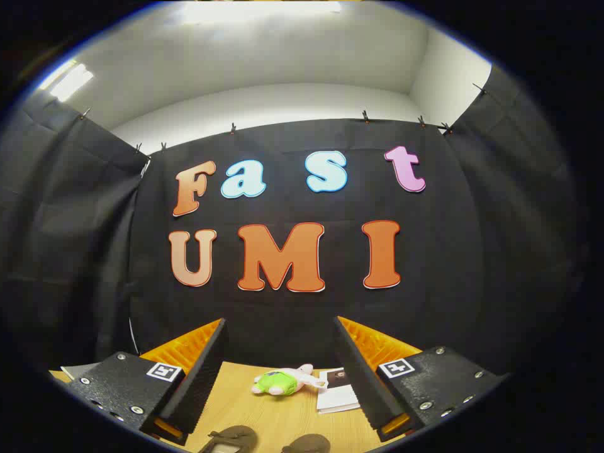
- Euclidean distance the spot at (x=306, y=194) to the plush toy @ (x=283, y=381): 812 mm
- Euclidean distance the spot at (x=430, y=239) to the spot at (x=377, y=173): 419 mm
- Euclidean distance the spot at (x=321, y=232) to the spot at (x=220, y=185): 574 mm
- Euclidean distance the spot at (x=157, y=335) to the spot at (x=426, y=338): 1325 mm
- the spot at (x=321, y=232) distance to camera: 837 mm
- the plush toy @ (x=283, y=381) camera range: 397 mm
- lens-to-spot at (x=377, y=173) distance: 898 mm
